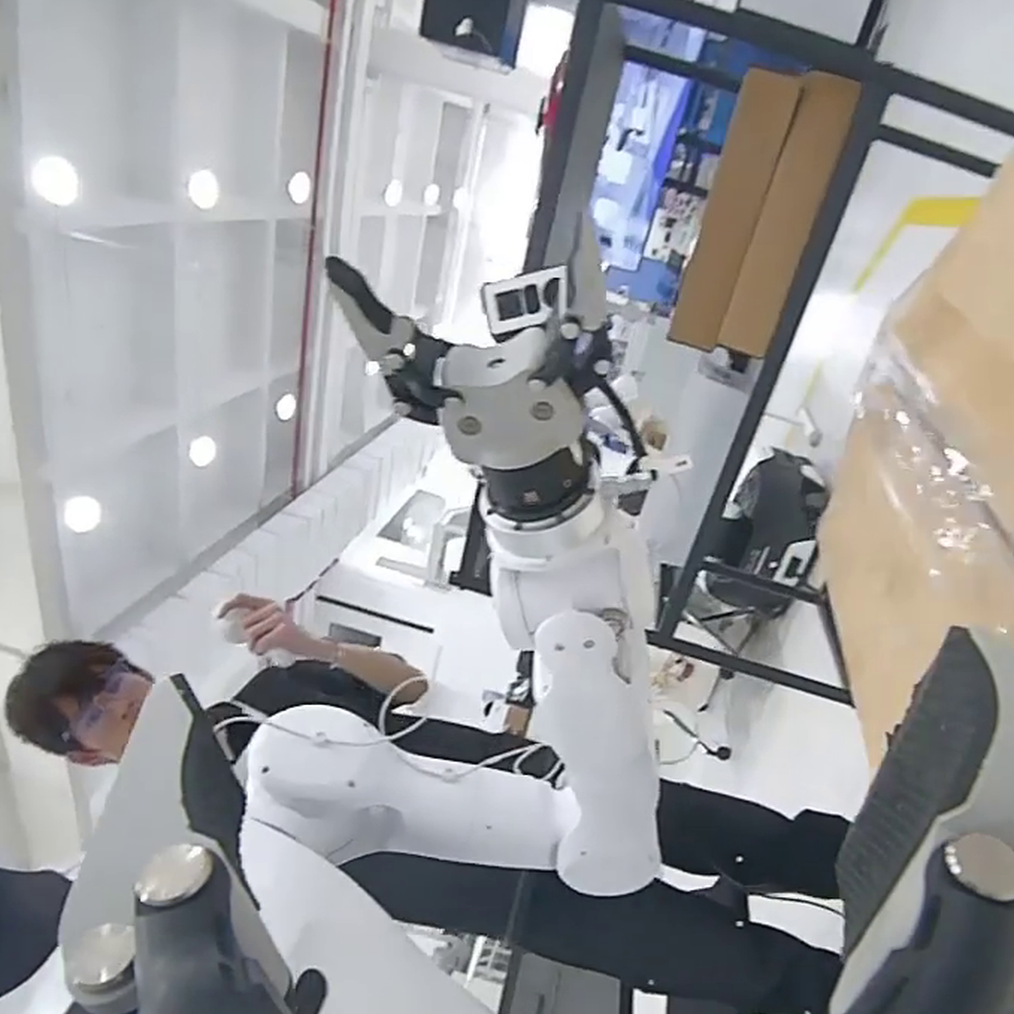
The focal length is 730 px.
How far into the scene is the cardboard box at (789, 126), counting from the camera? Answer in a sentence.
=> The distance between the lens and the cardboard box at (789, 126) is 82.3 centimeters.
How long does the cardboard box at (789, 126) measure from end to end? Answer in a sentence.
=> Along its longest axis, the cardboard box at (789, 126) measures 31.8 centimeters.
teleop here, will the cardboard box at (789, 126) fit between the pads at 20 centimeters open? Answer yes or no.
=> Yes.
